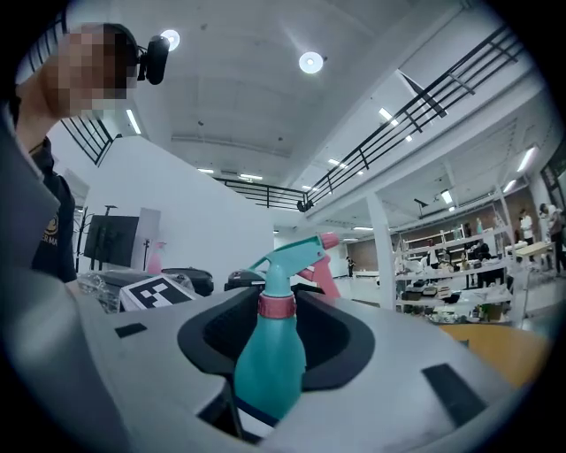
How far into the scene is the spot at (384, 306), counting from the camera?
Answer: 1.68 m.
